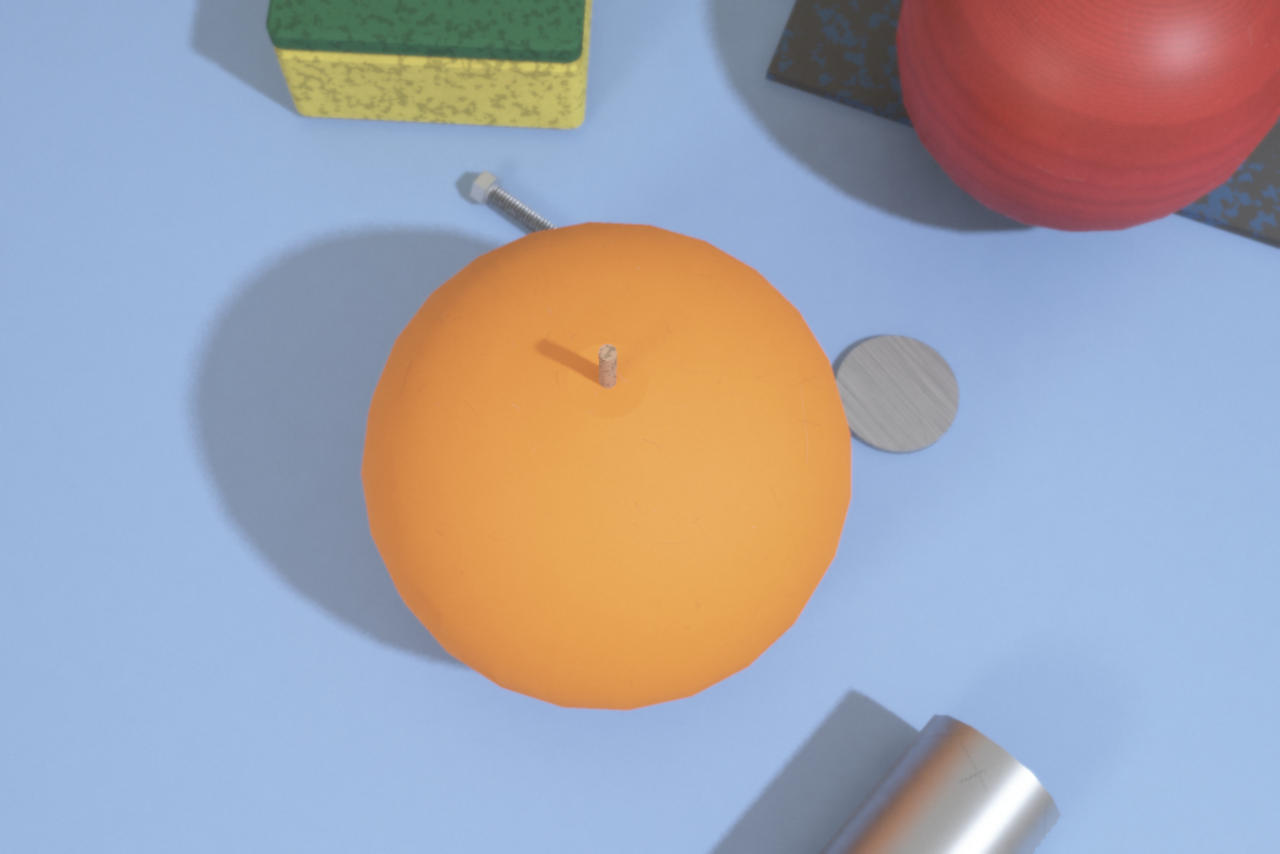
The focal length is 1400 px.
the surface at (419,566) vs the coin at (897,394), which is further away
coin at (897,394)

Please identify which of the surface at (720,494) and the surface at (7,720) is nearest the camera.
surface at (720,494)

Say whether the bolt at (508,203) is located less than 100mm from the camera that shot this. Write 1 for yes and 0 for no.
0

Depth estimate for the surface at (853,409), please. Answer in mm. Digits only.
278

